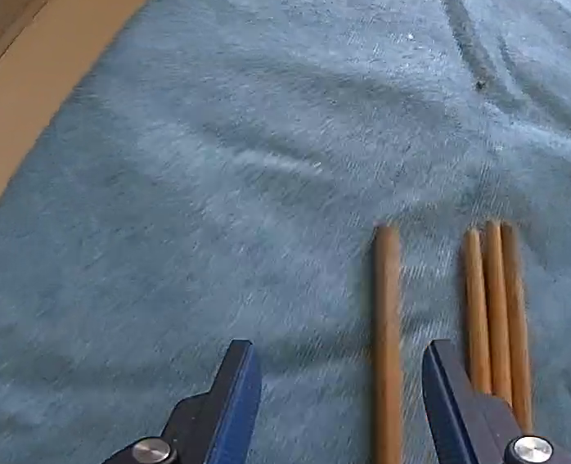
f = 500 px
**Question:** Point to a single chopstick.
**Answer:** [386, 373]

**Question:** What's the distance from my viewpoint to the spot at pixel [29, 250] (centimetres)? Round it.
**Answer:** 14

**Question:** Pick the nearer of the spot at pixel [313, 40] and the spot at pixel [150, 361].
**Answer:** spot at pixel [150, 361]

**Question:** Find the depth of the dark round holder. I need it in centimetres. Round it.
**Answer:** No dark round holder visible.

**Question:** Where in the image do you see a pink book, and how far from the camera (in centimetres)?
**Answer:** Not in frame.

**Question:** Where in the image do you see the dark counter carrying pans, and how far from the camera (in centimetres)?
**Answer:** Dark counter carrying pans not visible.

